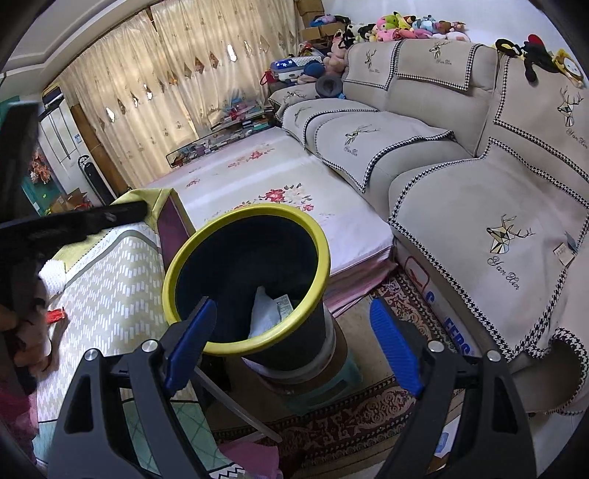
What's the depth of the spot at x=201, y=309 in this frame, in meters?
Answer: It's about 0.095 m away.
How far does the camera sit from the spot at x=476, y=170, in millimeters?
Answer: About 568 mm from the camera.
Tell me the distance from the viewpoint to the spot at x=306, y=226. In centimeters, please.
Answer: I'd estimate 29.3 cm.
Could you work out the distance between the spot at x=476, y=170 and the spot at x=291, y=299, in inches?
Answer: Approximately 29.6 in.
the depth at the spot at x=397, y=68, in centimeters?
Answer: 101.7 cm or so.
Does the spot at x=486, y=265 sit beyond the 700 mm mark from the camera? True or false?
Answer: False.
